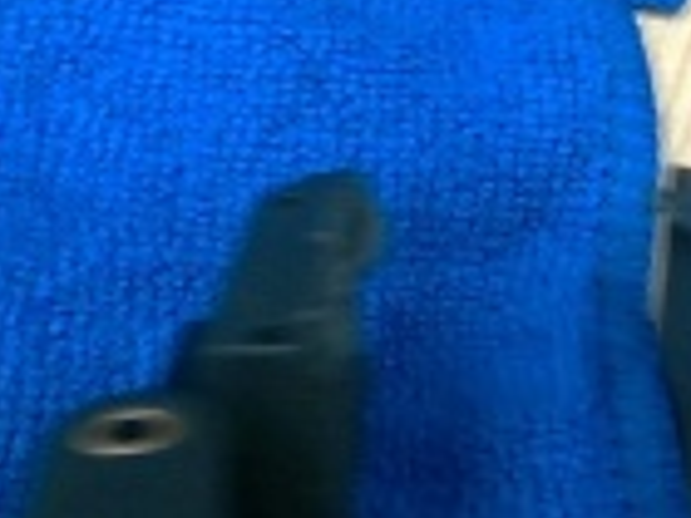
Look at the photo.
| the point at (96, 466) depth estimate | 2.7 in |
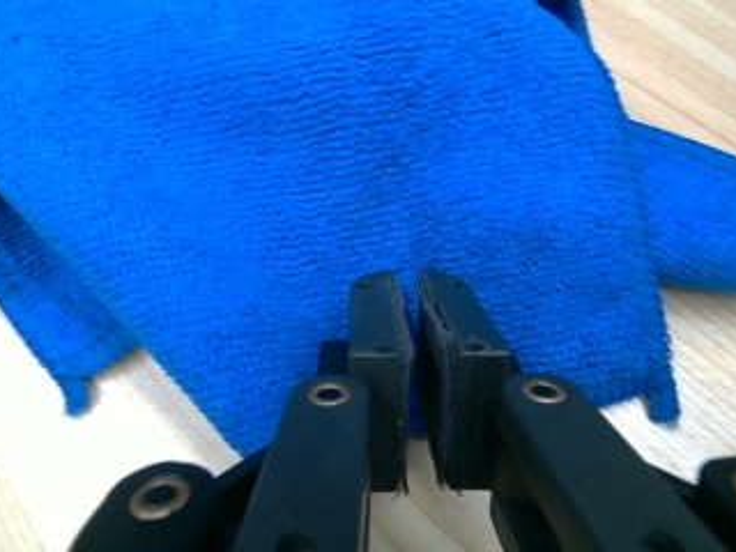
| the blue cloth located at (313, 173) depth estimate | 3.8 in |
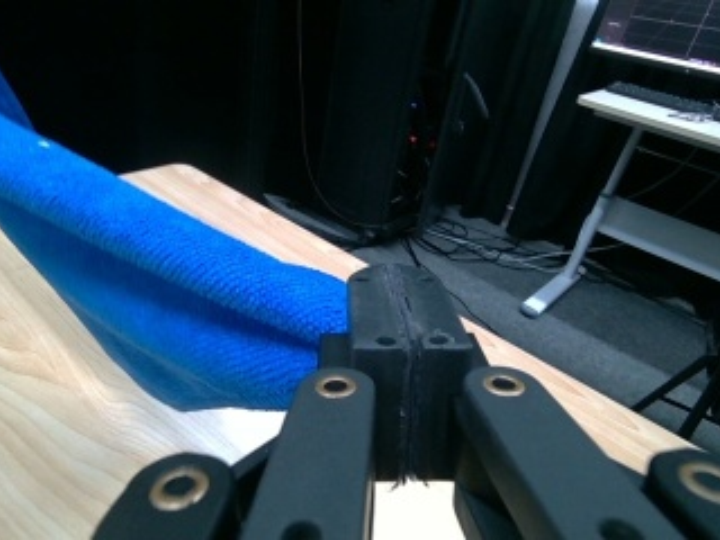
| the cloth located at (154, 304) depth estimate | 5.5 in |
